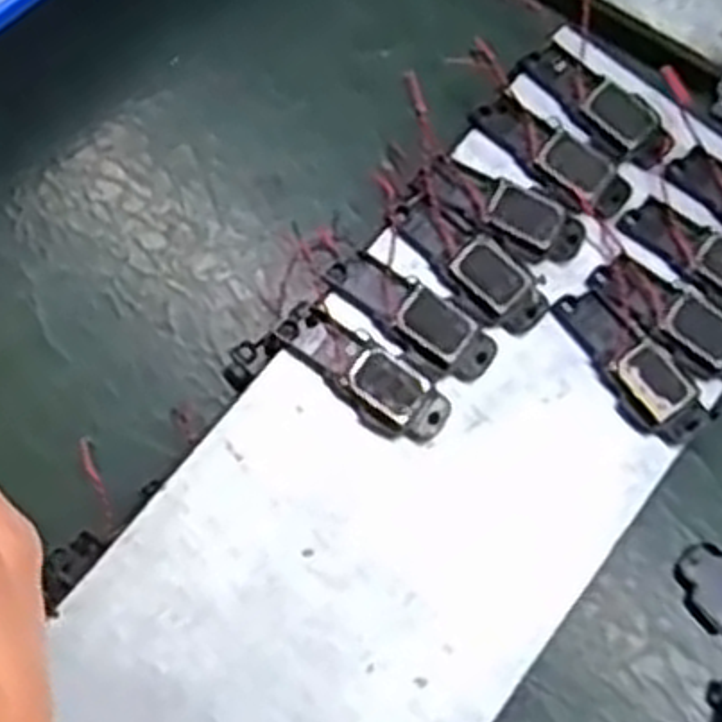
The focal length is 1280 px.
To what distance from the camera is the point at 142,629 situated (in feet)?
0.828

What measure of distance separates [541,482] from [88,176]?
0.405 feet

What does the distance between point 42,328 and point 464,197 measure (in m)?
0.100

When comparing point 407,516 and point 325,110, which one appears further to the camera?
point 325,110

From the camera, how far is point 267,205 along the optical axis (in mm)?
301

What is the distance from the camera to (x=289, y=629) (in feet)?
0.844

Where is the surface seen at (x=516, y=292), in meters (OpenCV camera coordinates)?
(0.034, -0.015, 0.286)

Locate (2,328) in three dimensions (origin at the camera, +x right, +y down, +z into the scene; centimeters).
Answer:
(-8.1, -0.7, 28.2)

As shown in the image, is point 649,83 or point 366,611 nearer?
point 366,611

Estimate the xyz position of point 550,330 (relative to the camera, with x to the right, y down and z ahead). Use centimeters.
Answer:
(4.1, -0.7, 28.8)

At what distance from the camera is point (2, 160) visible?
293 mm

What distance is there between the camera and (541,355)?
11.26 inches

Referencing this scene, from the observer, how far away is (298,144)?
309 mm

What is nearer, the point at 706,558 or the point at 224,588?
the point at 224,588

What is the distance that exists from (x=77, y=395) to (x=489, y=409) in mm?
90

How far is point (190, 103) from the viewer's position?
0.305m

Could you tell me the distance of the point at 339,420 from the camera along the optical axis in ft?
0.895

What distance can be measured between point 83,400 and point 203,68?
0.292ft

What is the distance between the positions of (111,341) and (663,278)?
0.410 ft

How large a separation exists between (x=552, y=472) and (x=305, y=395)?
2.16 inches

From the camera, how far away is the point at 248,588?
25.8cm
